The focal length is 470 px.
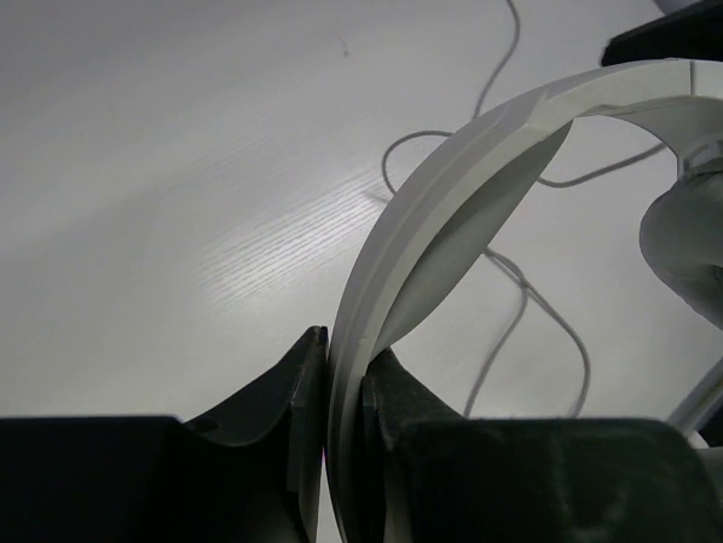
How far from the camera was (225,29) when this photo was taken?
0.48 m

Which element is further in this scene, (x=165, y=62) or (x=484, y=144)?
(x=165, y=62)

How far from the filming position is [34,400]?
1.149 ft

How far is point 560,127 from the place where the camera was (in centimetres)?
10.8

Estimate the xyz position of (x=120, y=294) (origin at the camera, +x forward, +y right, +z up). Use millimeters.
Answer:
(387, -198, -19)

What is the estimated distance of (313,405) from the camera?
103 millimetres

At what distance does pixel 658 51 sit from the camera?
223mm

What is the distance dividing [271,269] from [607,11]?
573mm

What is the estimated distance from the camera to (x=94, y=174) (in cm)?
41.0

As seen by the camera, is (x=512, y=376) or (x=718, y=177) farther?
(x=512, y=376)

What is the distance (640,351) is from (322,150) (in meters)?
0.39

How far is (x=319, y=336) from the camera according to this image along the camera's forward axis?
133mm

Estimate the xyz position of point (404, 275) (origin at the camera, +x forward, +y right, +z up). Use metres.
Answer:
(0.107, 0.010, -0.001)

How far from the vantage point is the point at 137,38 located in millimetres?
458

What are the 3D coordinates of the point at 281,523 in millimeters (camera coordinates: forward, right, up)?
(68, -12, -37)

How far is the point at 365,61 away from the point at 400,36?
58 millimetres

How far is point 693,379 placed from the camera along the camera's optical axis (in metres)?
0.50

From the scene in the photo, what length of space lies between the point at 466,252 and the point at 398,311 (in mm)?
24

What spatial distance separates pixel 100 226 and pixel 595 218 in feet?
1.64

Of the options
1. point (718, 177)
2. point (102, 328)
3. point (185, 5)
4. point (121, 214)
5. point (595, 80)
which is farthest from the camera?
point (185, 5)

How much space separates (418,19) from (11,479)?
0.61 meters

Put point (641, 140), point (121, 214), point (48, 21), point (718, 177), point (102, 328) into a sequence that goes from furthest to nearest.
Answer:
point (641, 140)
point (48, 21)
point (121, 214)
point (102, 328)
point (718, 177)
